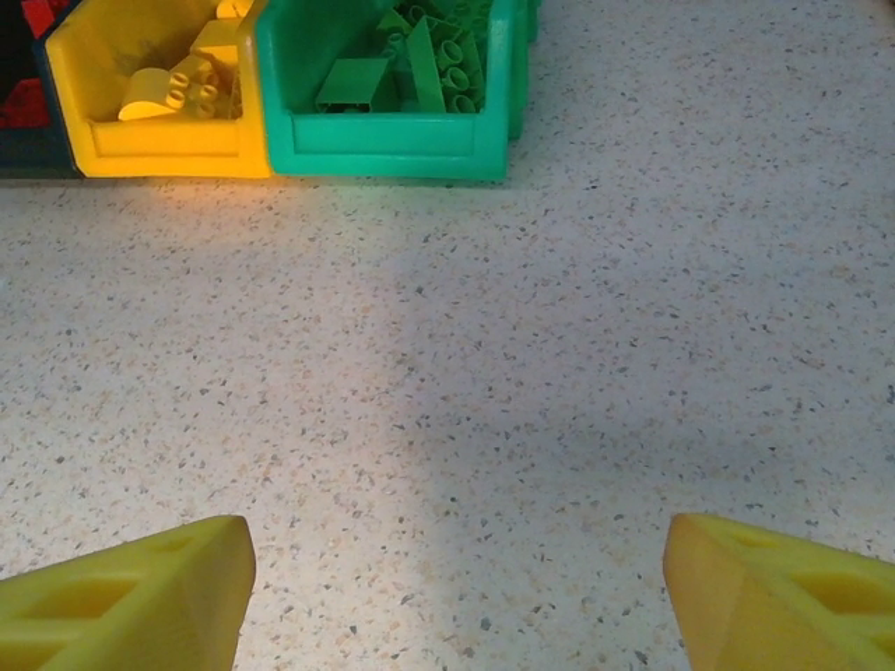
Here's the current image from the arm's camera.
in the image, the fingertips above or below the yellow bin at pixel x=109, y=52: below
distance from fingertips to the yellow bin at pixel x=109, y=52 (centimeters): 35.2
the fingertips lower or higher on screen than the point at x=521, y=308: lower
